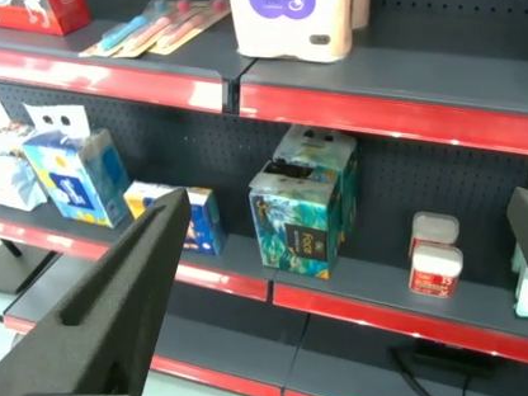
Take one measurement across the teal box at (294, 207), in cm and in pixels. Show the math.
Physical size ≈ 19.2 cm
Opposite edges: (288, 270), (299, 166)
Size in pixels = √((299 − 288)² + (270 − 166)²) = 105 px
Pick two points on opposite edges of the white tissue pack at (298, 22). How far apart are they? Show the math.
Physical size ≈ 14.9 cm
Opposite edges: (234, 22), (350, 22)
Size in pixels = 350 − 234 = 116 px
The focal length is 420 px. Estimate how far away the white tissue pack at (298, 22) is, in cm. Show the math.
Distance from the camera = focal length × physical size ÷ size in pixels = 420 × 14.9 ÷ 116 = 53.9 cm
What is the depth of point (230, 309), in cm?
109.6
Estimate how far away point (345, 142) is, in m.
0.754
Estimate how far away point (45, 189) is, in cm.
89.9
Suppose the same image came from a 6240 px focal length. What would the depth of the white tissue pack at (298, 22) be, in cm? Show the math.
Distance from the camera = focal length × physical size ÷ size in pixels = 6240 × 14.9 ÷ 116 = 801.5 cm
